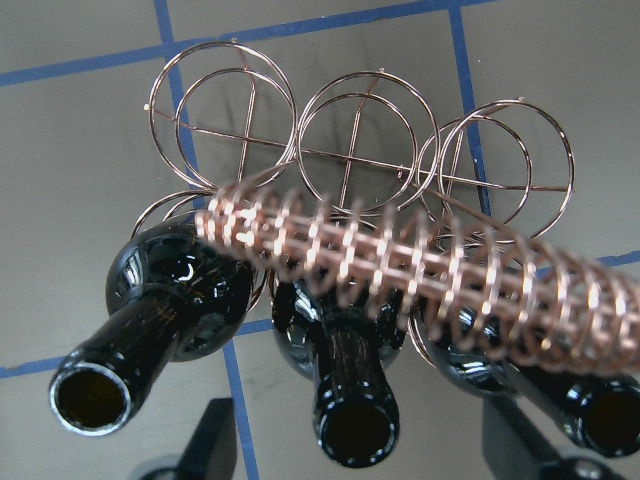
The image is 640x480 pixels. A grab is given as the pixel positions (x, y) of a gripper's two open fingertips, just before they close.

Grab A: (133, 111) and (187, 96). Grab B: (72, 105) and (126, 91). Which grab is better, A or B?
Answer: A

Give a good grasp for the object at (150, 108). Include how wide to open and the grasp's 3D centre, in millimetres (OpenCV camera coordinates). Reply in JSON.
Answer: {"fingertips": [[145, 92], [179, 103]], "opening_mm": 28, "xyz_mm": [-131, -112, 370]}

